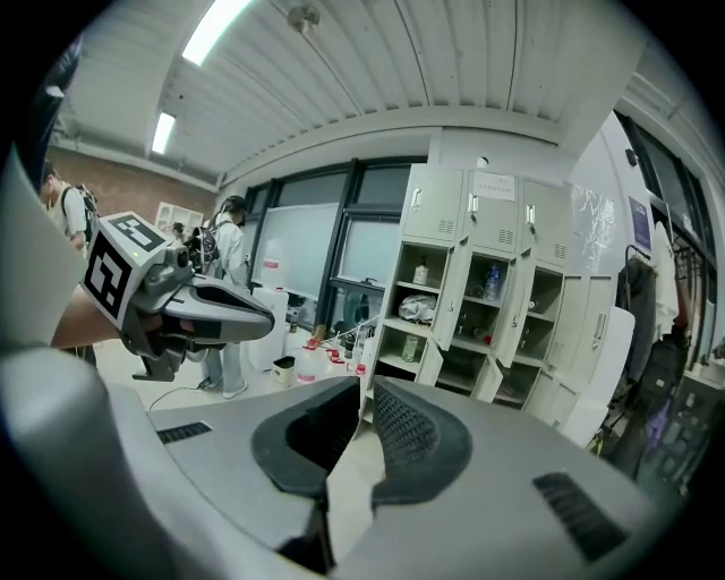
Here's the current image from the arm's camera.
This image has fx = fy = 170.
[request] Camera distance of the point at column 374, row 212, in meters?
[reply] approximately 1.718 m
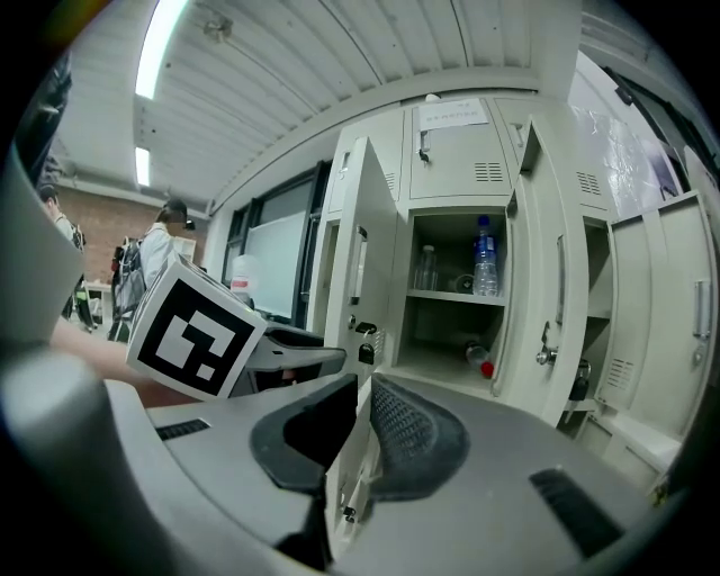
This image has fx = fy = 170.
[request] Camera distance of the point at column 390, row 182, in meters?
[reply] approximately 0.461 m
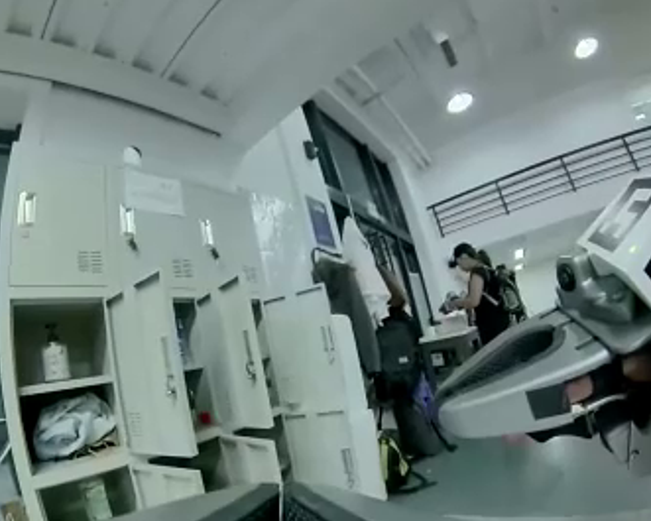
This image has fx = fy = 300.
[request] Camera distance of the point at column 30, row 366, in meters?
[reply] approximately 0.548 m
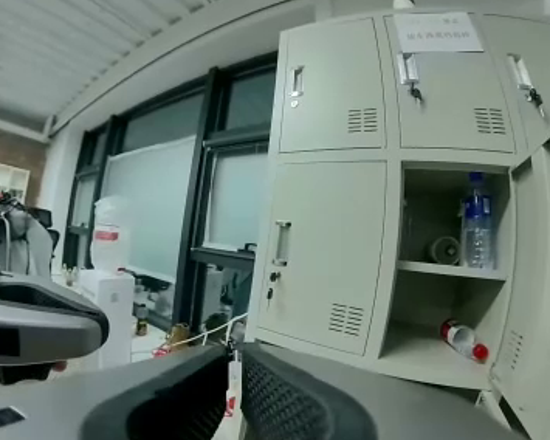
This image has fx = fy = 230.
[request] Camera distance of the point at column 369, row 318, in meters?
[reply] approximately 0.473 m
